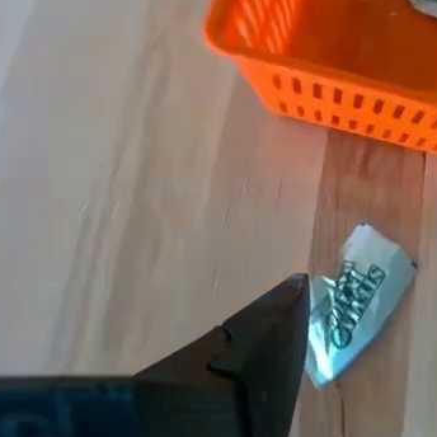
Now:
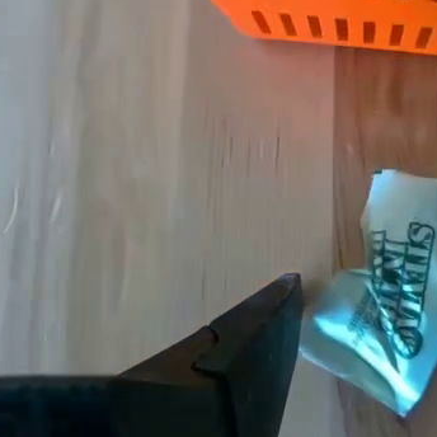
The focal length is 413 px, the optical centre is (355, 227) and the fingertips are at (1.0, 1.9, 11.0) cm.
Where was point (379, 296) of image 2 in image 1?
[335, 301]
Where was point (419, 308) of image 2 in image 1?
[357, 319]
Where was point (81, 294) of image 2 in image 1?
[126, 271]
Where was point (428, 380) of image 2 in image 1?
[343, 368]
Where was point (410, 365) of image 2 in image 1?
[337, 353]
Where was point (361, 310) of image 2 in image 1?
[320, 306]
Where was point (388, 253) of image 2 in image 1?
[351, 277]
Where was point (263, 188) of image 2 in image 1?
[266, 215]
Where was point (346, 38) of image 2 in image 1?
[337, 125]
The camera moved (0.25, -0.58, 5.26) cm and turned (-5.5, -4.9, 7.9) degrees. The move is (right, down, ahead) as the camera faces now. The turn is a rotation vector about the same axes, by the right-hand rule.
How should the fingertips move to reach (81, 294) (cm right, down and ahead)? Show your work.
Match in image 1: (126, 271)
Lens distortion: small
Corrected for the turn = (126, 271) rotated by (5.5, 4.9, -7.9) degrees = (177, 257)
Shift in x = 177 - 81 = 96 px
Pixels from centre = 177 - 355 = -178 px
Depth = (focal length × move right - pixels from centre × move ahead) / shift = (413 × 0.25 - (-178) × 5.26) / 96 = (103.25 - (-936.28)) / 96 = 1039.53 / 96 = 10.8 cm
Right of the camera = (x - centre x) × depth / focal length = (81 - 355) × 10.8 / 413 = -7.2 cm
Down from the camera = (y - centre y) × depth / focal length = (294 - 227) × 10.8 / 413 = 1.8 cm
From the fingertips = (right, down, depth) - fingertips = (-7.2, 1.8, 10.8) - (1.0, 1.9, 11.0) = (-8.2, -0.1, -0.2) cm
Would the fingertips close on that exact spot? no
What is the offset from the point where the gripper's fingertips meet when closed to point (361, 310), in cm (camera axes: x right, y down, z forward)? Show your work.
Match in image 1: (320, 306)
Lens distortion: small
Corrected for the turn = (320, 306) rotated by (5.5, 4.9, -7.9) degrees = (364, 267)
Shift in y = 267 - 310 = -43 px
Pixels from centre = 267 - 227 = 40 px
Depth = (focal length × move down - pixels from centre × move ahead) / shift = (413 × (-0.58) - 40 × 5.26) / (-43) = (-239.54 - 210.4) / (-43) = -449.94 / (-43) = 10.5 cm
Right of the camera = (x - centre x) × depth / focal length = (361 - 355) × 10.5 / 413 = 0.2 cm
Down from the camera = (y - centre y) × depth / focal length = (310 - 227) × 10.5 / 413 = 2.1 cm
From the fingertips = (right, down, depth) - fingertips = (0.2, 2.1, 10.5) - (1.0, 1.9, 11.0) = (-0.8, 0.2, -0.5) cm
Would the fingertips close on that exact spot? yes
